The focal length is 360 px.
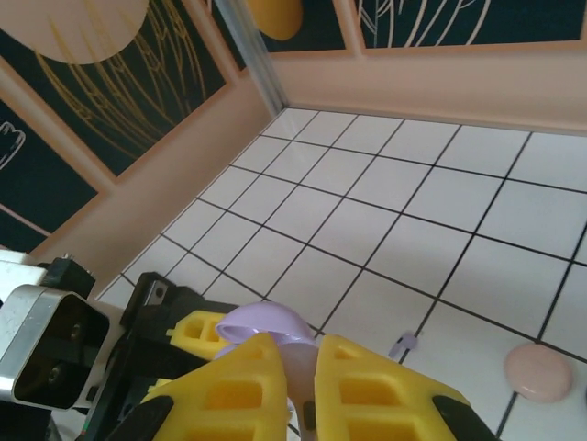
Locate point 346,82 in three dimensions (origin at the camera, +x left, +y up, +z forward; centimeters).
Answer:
(-10.5, 28.1, 71.7)

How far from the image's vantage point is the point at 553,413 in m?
0.302

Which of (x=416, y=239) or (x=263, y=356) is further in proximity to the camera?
(x=416, y=239)

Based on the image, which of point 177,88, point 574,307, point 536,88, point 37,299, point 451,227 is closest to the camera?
point 37,299

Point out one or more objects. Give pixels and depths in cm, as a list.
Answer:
- bench (440, 211): 48.2 cm

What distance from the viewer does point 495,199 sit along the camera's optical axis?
18.20 inches

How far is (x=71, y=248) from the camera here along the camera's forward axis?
0.654m

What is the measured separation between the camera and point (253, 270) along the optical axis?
0.543 m

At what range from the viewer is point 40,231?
0.614 metres

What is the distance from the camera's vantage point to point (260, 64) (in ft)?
2.669

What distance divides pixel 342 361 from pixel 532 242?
421mm

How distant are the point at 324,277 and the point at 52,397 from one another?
371 mm

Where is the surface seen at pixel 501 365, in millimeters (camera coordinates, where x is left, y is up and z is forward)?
(-197, -133, 340)

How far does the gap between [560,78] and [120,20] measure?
26.90 inches

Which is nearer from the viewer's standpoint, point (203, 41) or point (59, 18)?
point (59, 18)

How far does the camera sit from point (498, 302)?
1.240ft

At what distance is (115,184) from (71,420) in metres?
0.393

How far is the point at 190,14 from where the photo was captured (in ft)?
2.273
